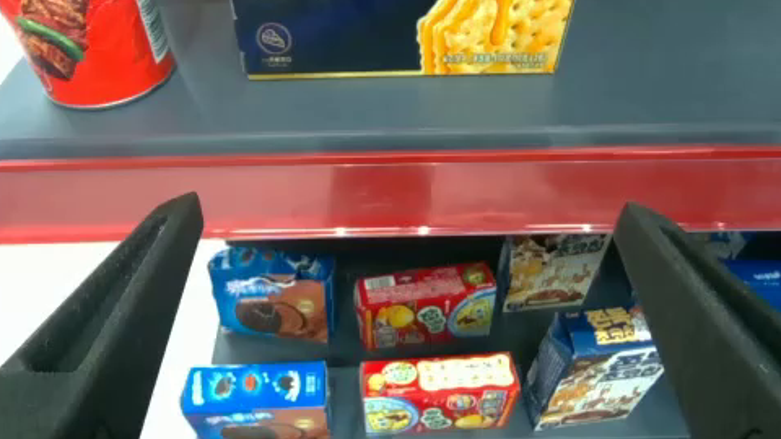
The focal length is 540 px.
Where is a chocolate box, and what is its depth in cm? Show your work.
Position in the image: (451, 392)
Edges: (364, 399), (518, 388)
Size in pixels = sqrt((518 - 364)**2 + (399 - 388)**2) = 154 px
Real size ~ 13.9 cm
Depth = focal length * real size / size in pixels = 540 * 13.9 / 154 = 48.7 cm
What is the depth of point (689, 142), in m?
0.238
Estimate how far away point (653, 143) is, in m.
0.238
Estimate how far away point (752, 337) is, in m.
0.089
